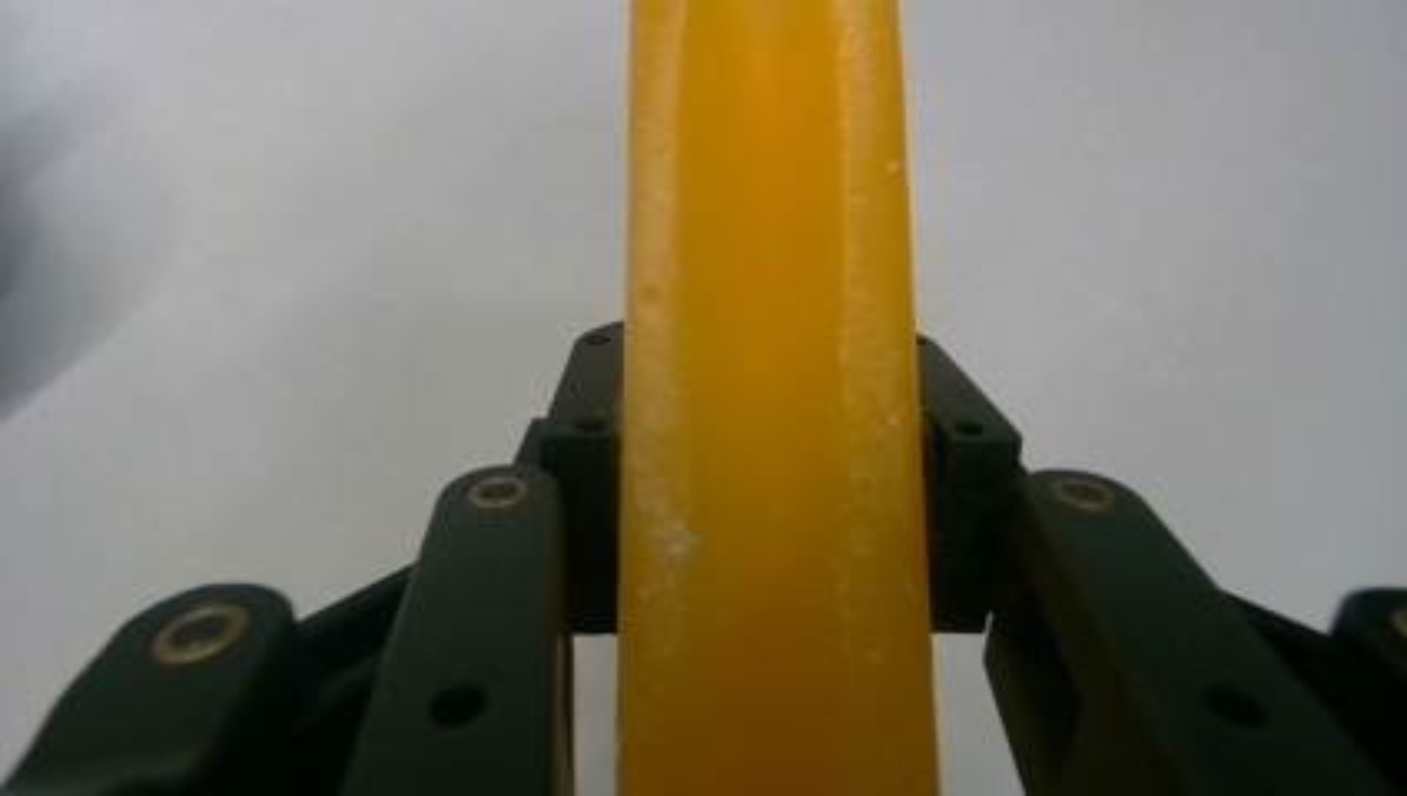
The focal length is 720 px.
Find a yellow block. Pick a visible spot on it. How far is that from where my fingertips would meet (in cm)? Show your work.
Where the fingertips would meet: at (735, 367), depth ≈ 10.8 cm
Yellow block: at (774, 572), depth ≈ 7.3 cm
Forward = object depth - fingertip depth = 7.3 - 10.8 = -3.5 cm
Right of the fingertips ≈ 0.2 cm
Down from the fingertips ≈ 2.2 cm
Total distance = sqrt(forward^2 + right^2 + down^2) = sqrt((-3.5)^2 + 0.2^2 + 2.2^2) = 4.1 cm
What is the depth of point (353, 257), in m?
0.193
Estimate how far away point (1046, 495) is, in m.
0.076
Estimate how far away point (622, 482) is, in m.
0.079
